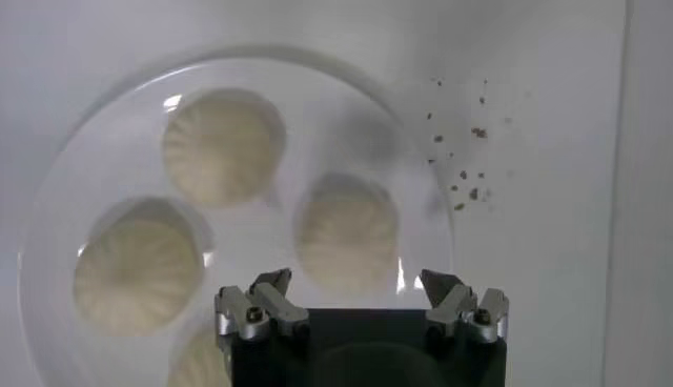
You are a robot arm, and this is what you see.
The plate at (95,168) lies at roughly 25.0 cm from the camera.
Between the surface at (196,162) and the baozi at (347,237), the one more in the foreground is the surface at (196,162).
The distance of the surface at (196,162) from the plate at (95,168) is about 8.6 cm.
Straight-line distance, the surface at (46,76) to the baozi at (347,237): 26.2 cm.
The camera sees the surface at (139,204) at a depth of 26.6 cm.
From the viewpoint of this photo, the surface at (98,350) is 26.4 cm away.
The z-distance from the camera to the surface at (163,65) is 27.1 cm.
